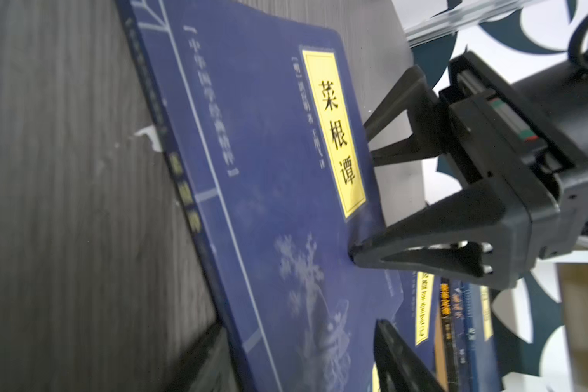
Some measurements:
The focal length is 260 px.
Of the two upright gridlines in a rule-of-thirds overlay, which one, right or left, is more distant from the dark book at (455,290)?
Left.
If horizontal pixel positions are counted from the image's left edge, is the dark book's value smaller or larger than the gripper's?
Larger.
